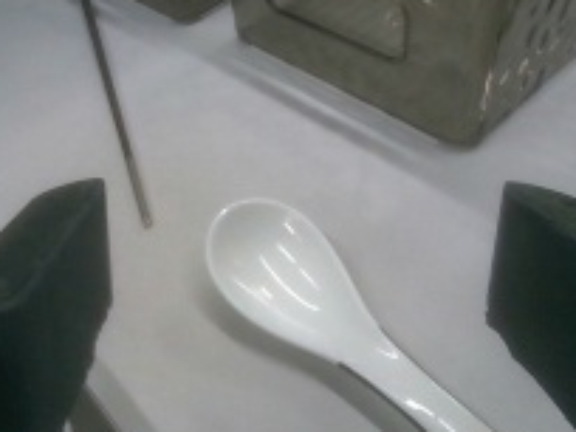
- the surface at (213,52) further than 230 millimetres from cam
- yes
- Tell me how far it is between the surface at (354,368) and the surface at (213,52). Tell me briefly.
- I get 205 millimetres.
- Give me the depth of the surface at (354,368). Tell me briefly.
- 191 millimetres from the camera.
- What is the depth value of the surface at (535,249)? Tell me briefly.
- Maybe 93 millimetres.
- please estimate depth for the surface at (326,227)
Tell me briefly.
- Its depth is about 244 millimetres.
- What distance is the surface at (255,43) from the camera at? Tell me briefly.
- Roughly 326 millimetres from the viewpoint.
